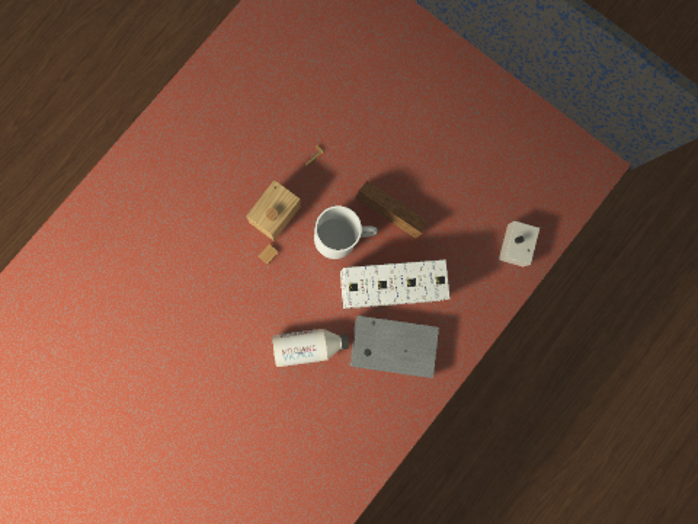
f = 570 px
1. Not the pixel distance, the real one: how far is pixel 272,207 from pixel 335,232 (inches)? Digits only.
5.9
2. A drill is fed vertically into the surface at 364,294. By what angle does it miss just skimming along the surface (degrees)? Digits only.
90
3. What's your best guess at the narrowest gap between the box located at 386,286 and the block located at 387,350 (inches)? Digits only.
0.7
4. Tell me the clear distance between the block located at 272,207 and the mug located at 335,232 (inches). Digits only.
2.1
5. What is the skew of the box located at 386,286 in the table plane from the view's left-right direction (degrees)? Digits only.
5
